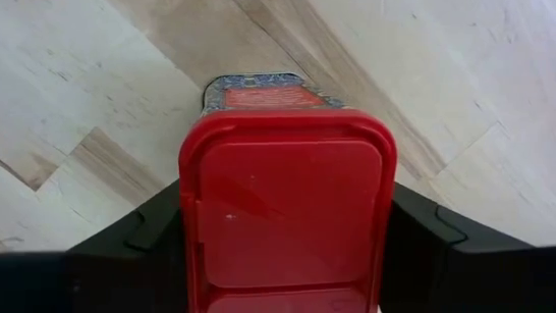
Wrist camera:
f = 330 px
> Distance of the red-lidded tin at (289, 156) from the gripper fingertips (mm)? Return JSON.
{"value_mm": 42}
